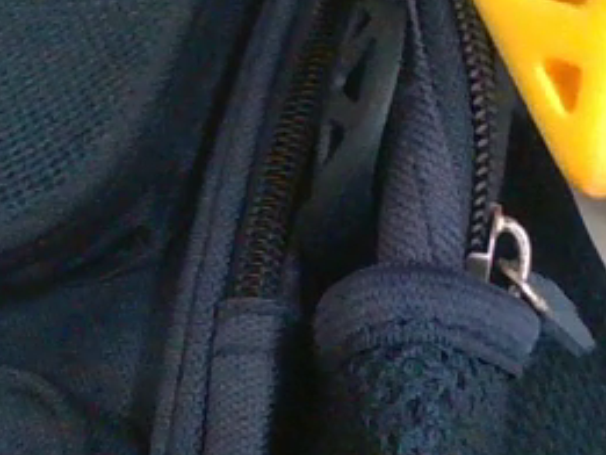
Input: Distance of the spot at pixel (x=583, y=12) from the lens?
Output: Approximately 98mm.
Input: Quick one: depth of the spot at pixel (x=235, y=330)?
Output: Estimated at 116mm.
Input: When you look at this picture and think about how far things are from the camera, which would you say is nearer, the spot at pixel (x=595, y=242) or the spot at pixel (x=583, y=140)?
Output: It looks like the spot at pixel (x=583, y=140) is nearer.
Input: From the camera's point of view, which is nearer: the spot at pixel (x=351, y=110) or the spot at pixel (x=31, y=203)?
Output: Should be the spot at pixel (x=351, y=110).
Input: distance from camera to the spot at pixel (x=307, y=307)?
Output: It's roughly 117mm from the lens.
